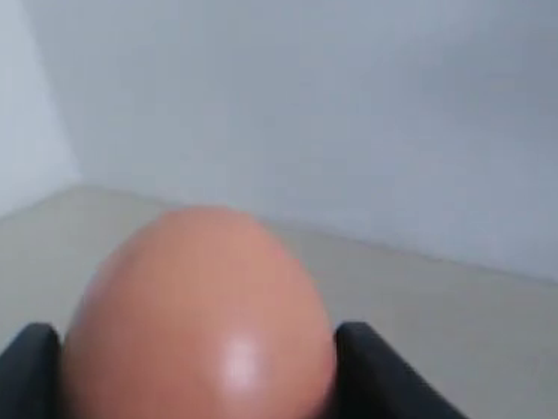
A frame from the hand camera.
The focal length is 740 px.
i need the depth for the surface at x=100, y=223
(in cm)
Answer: Roughly 79.6 cm.
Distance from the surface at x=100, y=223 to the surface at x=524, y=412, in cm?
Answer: Roughly 51.4 cm.
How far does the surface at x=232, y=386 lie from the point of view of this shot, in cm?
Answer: Roughly 9.6 cm.
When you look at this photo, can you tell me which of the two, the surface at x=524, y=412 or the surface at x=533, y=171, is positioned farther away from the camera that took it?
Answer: The surface at x=533, y=171.
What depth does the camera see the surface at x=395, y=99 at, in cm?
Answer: Roughly 56.2 cm.
